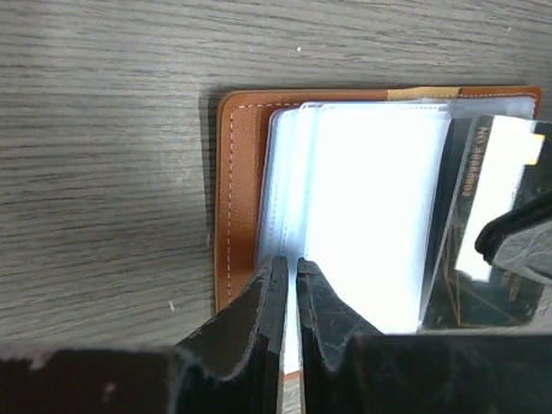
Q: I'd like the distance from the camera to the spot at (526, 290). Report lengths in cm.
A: 18.4 cm
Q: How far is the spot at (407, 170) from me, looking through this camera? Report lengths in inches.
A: 6.5 in
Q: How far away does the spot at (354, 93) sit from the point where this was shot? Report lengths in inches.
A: 6.0 in
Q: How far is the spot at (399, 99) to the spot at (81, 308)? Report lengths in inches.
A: 4.7 in
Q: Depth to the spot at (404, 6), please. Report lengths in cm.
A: 15.8 cm
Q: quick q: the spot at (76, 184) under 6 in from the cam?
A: Yes
